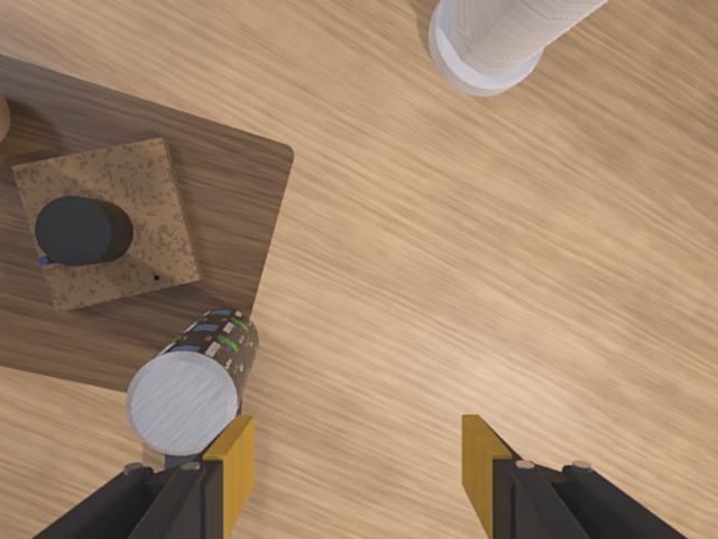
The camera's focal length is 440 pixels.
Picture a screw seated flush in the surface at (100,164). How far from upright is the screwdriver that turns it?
0 deg
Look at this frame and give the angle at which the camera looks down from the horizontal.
81 deg
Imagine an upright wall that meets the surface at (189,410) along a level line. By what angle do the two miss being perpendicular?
0 deg
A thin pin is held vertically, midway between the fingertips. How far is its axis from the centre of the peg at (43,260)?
7.9 inches
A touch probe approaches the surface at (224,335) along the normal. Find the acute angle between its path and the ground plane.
0 deg
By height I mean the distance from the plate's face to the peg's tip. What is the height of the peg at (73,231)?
1.5 inches
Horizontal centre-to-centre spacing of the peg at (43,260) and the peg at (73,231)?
1.4 inches
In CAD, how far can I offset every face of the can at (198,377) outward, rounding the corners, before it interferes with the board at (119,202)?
1.0 inches
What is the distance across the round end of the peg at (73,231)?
1.8 inches
